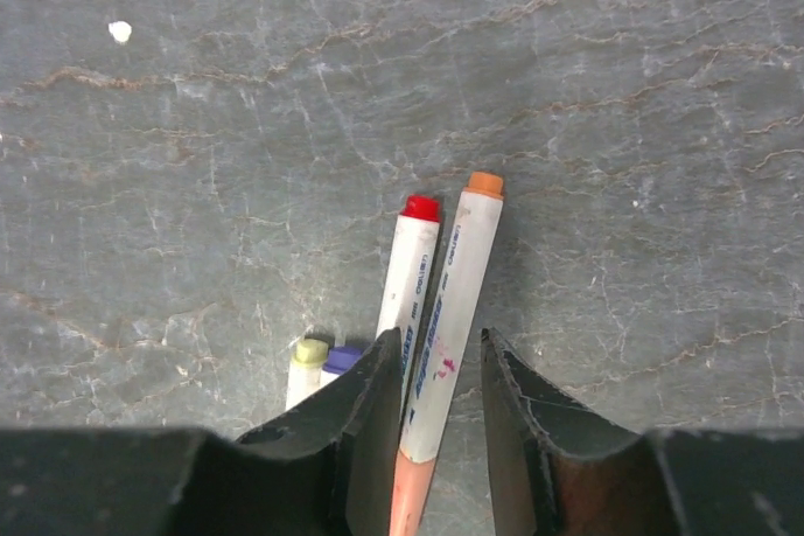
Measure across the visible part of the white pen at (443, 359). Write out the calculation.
Physical size ≈ 1.2 cm
Edges: (422, 354), (459, 364)
Size in pixels = √((459 − 422)² + (364 − 354)²) = 38 px
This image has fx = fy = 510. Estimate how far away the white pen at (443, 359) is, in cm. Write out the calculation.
Distance from the camera = focal length × physical size / size in pixels = 510 × 1.2 / 38 = 16.1 cm
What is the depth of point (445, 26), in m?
0.156
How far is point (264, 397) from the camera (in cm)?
17.1
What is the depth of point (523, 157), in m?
0.159
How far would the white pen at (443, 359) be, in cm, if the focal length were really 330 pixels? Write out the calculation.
Distance from the camera = focal length × physical size / size in pixels = 330 × 1.2 / 38 = 10.4 cm
